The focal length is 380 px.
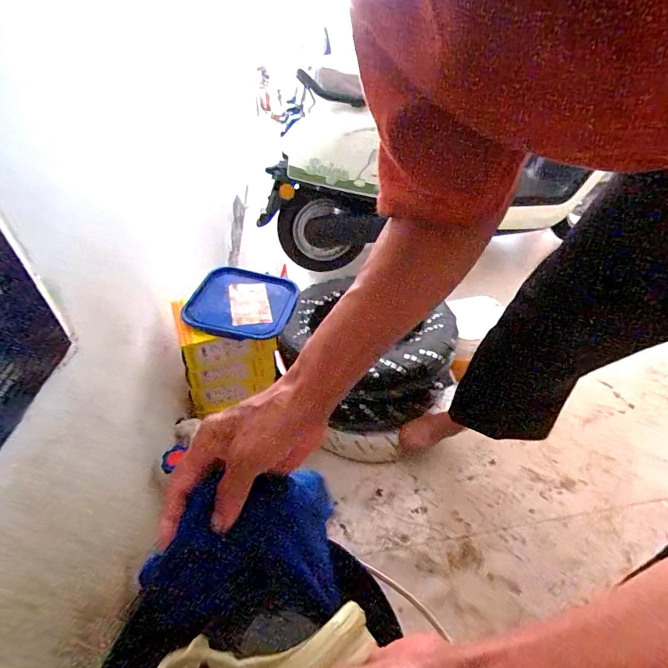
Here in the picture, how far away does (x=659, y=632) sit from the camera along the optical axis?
159 mm

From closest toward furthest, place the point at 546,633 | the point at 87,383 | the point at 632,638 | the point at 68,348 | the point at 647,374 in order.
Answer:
the point at 632,638
the point at 546,633
the point at 68,348
the point at 87,383
the point at 647,374

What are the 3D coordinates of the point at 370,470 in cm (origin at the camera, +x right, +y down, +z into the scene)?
(8.9, 32.8, 91.5)

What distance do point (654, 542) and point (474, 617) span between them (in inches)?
15.65

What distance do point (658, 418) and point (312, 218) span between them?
1.333 metres

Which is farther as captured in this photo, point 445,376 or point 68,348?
point 445,376

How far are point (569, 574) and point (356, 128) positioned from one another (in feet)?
4.354

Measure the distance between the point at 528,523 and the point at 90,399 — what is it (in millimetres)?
874

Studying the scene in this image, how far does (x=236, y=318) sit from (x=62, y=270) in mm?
299

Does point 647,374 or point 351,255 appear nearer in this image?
point 647,374

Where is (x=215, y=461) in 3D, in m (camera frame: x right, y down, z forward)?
(-0.084, 0.090, 0.268)

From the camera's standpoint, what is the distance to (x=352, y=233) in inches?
64.22

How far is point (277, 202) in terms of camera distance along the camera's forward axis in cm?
150.2

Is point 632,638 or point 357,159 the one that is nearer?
point 632,638

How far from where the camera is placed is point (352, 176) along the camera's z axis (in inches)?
51.29

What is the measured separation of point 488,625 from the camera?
700 millimetres

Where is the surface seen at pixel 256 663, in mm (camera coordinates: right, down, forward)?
(-61, 260, 299)

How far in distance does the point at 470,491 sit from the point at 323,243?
3.596ft

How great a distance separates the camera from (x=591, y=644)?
0.173m

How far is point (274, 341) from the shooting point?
2.529 feet

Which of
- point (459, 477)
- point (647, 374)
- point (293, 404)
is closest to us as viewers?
point (293, 404)

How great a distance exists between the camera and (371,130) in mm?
1274

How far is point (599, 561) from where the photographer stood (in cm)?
75.1
